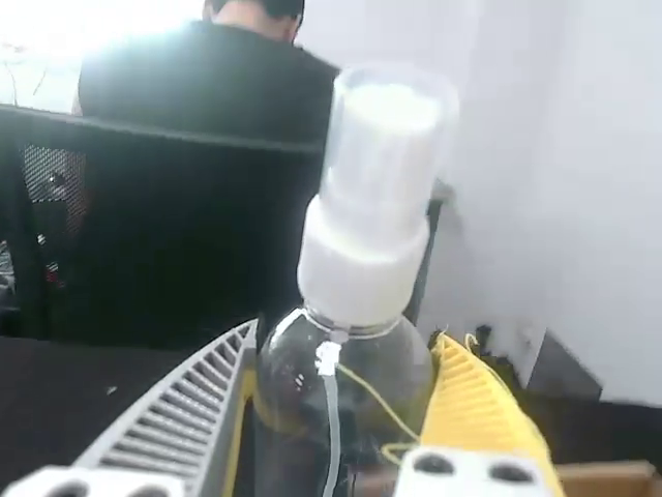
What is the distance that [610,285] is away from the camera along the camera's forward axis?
1.006 metres

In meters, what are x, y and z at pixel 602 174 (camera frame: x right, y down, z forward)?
(0.617, -0.147, 1.029)

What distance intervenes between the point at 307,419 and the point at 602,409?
1.346 ft

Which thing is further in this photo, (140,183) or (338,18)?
(338,18)

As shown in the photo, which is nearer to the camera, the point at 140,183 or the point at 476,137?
the point at 140,183

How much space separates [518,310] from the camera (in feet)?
4.475

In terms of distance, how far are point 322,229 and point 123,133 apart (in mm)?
478

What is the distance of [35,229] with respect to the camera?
55.9 centimetres

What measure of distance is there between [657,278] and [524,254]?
0.443 m

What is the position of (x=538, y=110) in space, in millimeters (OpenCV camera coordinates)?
(575, -345, 1240)

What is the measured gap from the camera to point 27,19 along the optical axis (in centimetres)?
177.3

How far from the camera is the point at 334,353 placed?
10.0 cm

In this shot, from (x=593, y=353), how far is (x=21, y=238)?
1122 millimetres

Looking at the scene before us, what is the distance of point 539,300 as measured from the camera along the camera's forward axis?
1.270m

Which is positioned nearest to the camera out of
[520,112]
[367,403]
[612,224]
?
[367,403]

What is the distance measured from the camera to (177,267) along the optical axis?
1.919ft

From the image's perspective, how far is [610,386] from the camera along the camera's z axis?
100.8 centimetres

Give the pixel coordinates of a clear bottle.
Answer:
(347,388)
